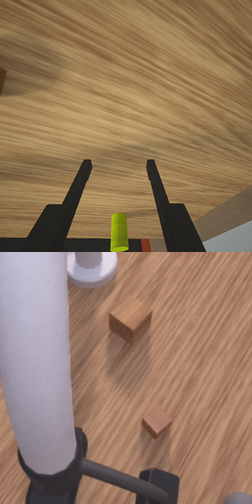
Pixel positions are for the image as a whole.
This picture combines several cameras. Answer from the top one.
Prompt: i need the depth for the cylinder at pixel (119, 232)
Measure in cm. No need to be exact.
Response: Roughly 20 cm

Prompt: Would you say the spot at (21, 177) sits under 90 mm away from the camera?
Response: No

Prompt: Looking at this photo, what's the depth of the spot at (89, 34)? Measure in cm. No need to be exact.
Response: Roughly 8 cm

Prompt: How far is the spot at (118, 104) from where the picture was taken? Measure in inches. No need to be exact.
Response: Roughly 4 in

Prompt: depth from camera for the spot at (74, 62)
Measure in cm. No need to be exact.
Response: Roughly 8 cm

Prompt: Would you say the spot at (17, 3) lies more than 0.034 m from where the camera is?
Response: Yes

